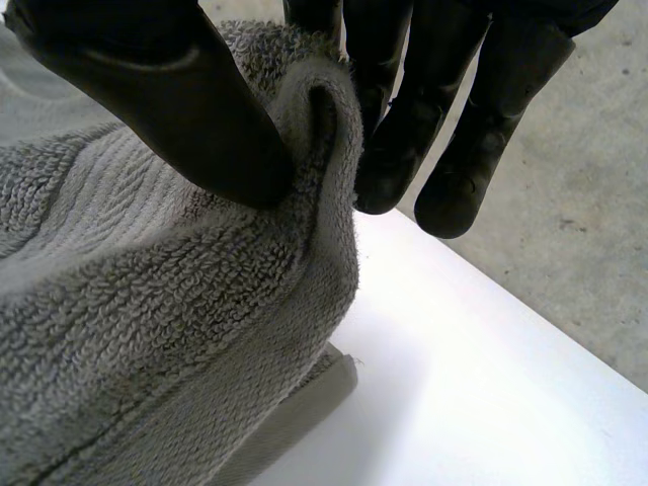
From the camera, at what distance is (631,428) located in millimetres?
268

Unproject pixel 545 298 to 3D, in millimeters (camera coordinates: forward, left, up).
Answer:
(390, -221, -58)

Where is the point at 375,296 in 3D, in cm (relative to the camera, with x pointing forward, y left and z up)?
(24.5, -3.3, -3.5)

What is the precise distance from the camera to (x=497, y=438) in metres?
0.207

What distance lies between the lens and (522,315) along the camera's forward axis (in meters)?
0.309

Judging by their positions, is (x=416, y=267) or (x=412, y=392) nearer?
(x=412, y=392)

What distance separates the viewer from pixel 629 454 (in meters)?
0.247

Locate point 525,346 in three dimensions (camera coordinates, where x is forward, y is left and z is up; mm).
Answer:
(283, -147, -77)

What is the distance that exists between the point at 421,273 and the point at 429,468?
13.6 centimetres

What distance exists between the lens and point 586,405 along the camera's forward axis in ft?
0.871

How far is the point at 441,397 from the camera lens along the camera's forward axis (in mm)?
211

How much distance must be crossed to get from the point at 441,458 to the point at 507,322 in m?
0.142

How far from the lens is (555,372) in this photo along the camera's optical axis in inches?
10.90

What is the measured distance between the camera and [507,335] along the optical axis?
0.927ft

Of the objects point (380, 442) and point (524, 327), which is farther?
point (524, 327)

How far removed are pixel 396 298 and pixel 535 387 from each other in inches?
4.24

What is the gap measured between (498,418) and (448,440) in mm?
44

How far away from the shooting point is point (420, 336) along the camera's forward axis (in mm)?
237

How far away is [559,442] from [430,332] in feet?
0.304

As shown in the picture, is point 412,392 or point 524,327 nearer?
point 412,392

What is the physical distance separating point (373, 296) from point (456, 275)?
3.85 inches
